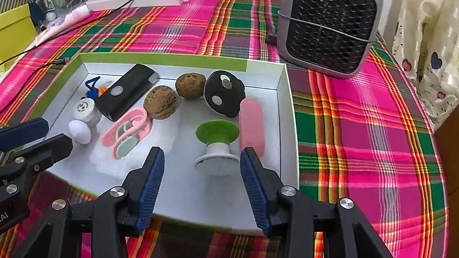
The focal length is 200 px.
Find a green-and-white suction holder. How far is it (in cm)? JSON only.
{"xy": [217, 133], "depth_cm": 14.2}
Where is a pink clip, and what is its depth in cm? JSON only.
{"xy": [136, 124], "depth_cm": 16.4}
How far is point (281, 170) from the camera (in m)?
0.145
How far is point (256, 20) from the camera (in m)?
0.319
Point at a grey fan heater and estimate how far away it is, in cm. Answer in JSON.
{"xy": [331, 6], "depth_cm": 15.7}
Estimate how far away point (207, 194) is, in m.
0.139
